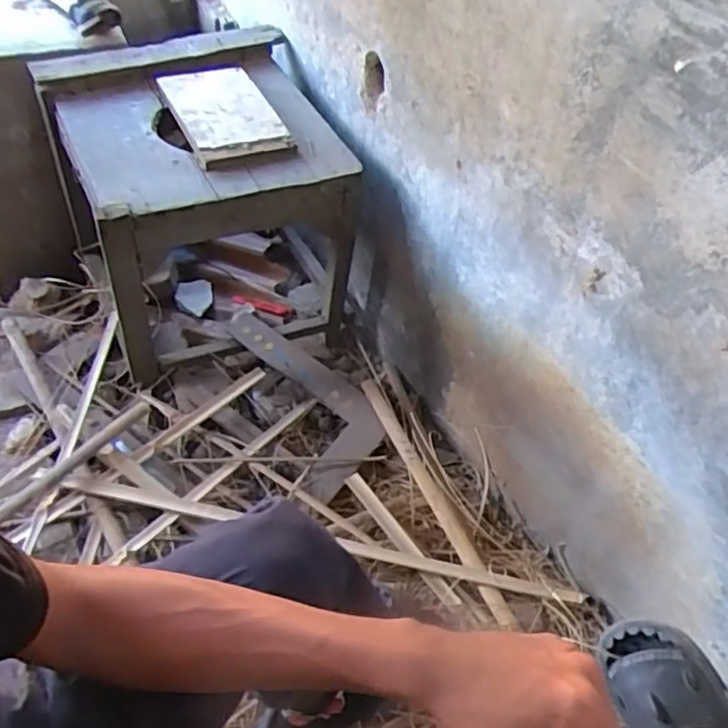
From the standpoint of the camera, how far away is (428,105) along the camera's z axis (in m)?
0.959

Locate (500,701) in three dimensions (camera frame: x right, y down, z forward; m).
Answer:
(0.076, 0.189, 0.374)

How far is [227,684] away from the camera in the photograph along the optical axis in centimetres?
43.2

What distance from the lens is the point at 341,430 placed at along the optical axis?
1234 mm

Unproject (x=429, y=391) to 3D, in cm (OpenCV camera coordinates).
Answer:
(12.4, 5.2, 126.8)

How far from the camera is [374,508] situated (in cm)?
110.7

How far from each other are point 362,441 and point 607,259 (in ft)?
1.898

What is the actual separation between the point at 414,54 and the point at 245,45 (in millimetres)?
478

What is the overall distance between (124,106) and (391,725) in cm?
104.3

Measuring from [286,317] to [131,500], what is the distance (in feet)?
1.716

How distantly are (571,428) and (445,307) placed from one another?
0.307 meters

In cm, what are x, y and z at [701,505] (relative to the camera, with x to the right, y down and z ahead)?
(38.6, 16.2, 76.5)

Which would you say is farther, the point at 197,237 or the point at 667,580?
the point at 197,237

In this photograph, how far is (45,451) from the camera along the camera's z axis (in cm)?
111.8

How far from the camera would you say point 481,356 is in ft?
3.519

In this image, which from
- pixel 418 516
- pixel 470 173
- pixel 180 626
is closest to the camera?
pixel 180 626

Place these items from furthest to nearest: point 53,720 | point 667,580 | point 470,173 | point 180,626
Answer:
point 470,173, point 667,580, point 53,720, point 180,626

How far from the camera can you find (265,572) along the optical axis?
0.496 m

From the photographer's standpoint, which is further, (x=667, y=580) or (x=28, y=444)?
(x=28, y=444)

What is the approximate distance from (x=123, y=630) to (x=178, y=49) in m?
1.088

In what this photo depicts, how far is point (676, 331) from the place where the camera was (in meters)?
0.707

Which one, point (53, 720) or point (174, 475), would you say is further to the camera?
point (174, 475)

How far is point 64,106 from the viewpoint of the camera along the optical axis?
43.06 inches
